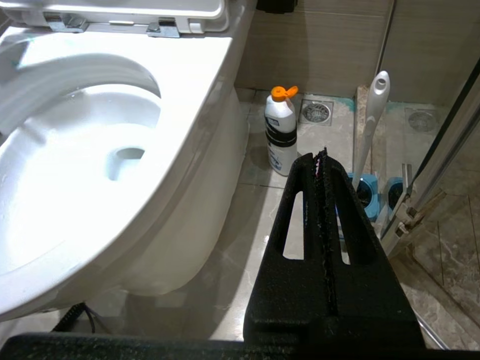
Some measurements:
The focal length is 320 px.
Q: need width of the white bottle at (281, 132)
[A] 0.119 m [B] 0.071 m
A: B
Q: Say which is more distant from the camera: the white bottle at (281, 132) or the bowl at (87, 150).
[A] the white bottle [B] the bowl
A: A
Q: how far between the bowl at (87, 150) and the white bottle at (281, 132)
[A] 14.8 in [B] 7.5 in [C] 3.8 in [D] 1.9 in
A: A
